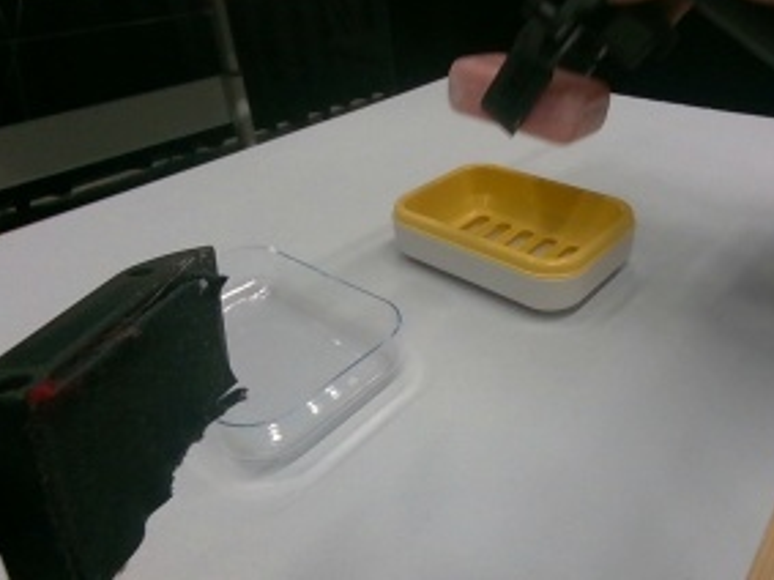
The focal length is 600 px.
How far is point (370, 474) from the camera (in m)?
0.237
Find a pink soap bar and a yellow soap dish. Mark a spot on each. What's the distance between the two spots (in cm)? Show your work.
Pink soap bar: at (570, 110), depth ≈ 29.5 cm
Yellow soap dish: at (512, 231), depth ≈ 38.7 cm
Gap in the image plane ≈ 6.0 cm
Depth gap = 38.7 - 29.5 = 9.2 cm
Straight-line distance = sqrt(gap in the image plane^2 + depth gap^2) = sqrt(6.0^2 + 9.2^2) = 11.0 cm
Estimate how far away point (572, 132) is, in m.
0.300
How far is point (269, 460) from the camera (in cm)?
24.3
